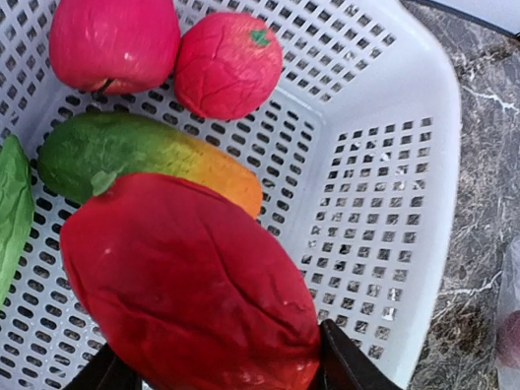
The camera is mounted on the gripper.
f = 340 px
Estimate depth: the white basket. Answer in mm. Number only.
227
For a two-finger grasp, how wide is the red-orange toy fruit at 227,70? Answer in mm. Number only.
60
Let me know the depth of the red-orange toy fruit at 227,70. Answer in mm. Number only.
176
